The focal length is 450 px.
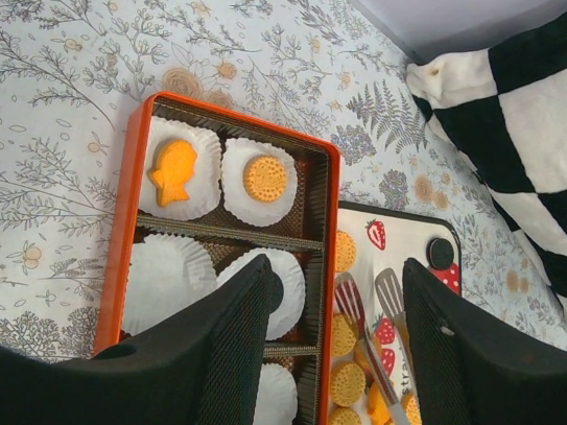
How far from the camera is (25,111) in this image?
14.97 inches

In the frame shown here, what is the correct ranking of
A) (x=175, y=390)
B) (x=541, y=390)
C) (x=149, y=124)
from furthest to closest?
(x=149, y=124)
(x=175, y=390)
(x=541, y=390)

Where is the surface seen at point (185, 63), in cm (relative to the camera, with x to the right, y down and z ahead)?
(-9.5, -14.8, 45.7)

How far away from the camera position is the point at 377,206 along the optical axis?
1.885 feet

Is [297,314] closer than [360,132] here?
Yes

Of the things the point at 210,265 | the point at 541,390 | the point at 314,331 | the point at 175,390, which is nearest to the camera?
the point at 541,390

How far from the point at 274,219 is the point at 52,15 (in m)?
0.263

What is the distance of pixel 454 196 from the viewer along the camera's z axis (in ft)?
2.182

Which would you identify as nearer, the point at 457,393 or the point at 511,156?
the point at 457,393

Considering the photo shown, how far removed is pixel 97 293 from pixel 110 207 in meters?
0.073

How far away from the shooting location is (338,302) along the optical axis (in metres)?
0.511

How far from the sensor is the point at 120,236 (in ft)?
1.215

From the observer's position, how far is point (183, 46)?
457 mm

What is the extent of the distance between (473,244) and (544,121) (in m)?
0.231

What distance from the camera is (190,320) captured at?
0.315 ft

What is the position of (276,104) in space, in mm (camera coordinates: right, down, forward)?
(-7, -121, 508)

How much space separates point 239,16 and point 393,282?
36.7 cm

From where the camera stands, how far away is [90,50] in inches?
16.16

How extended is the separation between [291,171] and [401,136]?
0.686ft

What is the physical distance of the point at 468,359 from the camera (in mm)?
70

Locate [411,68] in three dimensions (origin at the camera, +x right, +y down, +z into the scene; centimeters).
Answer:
(18.4, -20.7, 62.1)

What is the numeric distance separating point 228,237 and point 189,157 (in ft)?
0.271
